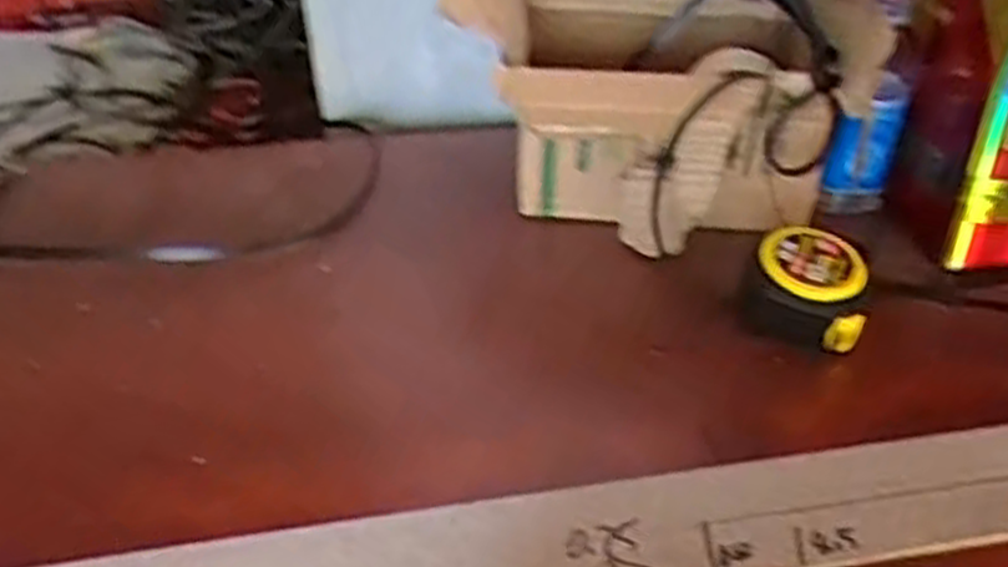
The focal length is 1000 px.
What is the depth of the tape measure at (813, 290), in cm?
65.0
